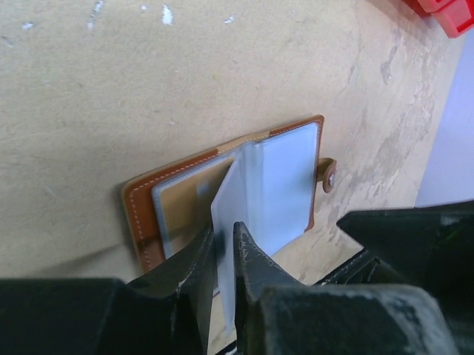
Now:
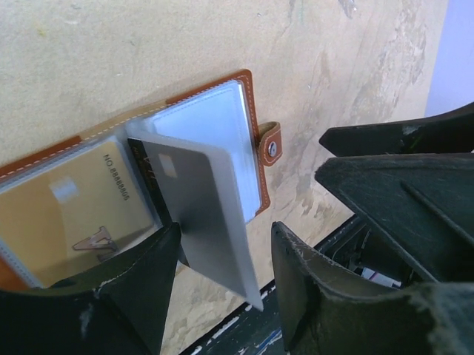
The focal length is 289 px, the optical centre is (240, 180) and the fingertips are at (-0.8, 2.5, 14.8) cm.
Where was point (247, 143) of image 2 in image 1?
[311, 173]
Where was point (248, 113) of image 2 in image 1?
[316, 149]
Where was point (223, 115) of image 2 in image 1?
[302, 148]
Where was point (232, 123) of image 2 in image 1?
[305, 156]
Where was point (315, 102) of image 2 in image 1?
[353, 147]
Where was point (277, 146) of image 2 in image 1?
[334, 177]
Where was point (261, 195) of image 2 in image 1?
[309, 217]
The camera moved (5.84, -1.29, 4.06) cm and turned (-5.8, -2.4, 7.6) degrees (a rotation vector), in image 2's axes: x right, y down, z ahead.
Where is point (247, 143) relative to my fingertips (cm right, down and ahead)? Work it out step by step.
In image 1: (311, 173)
Lens distortion: small
Corrected for the turn = (311, 173) rotated by (5.8, 2.4, -7.6) degrees = (321, 133)
Shift in x = 321 - 247 = 74 px
Pixels from centre = 321 - 240 = 81 px
Depth = (focal length × move right - pixels from centre × move ahead) / shift = (289 × 5.84 - 81 × 4.06) / 74 = (1687.76 - 328.86) / 74 = 1358.9 / 74 = 18.4 cm
Right of the camera = (x - centre x) × depth / focal length = (247 - 240) × 18.4 / 289 = 0.4 cm
Down from the camera = (y - centre y) × depth / focal length = (143 - 180) × 18.4 / 289 = -2.4 cm
Offset = (right, down, depth) - fingertips = (0.4, -2.4, 18.4) - (-0.8, 2.5, 14.8) = (1.2, -4.9, 3.6) cm
Would closing now pinch that exact spot? no
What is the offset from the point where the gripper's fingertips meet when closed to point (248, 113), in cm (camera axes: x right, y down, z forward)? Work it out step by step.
In image 1: (316, 149)
Lens distortion: small
Corrected for the turn = (316, 149) rotated by (5.8, 2.4, -7.6) degrees = (324, 108)
Shift in x = 324 - 248 = 76 px
Pixels from centre = 324 - 240 = 84 px
Depth = (focal length × move right - pixels from centre × move ahead) / shift = (289 × 5.84 - 84 × 4.06) / 76 = (1687.76 - 341.04) / 76 = 1346.72 / 76 = 17.7 cm
Right of the camera = (x - centre x) × depth / focal length = (248 - 240) × 17.7 / 289 = 0.5 cm
Down from the camera = (y - centre y) × depth / focal length = (113 - 180) × 17.7 / 289 = -4.1 cm
Offset = (right, down, depth) - fingertips = (0.5, -4.1, 17.7) - (-0.8, 2.5, 14.8) = (1.3, -6.6, 2.9) cm
Would closing now pinch that exact spot? no
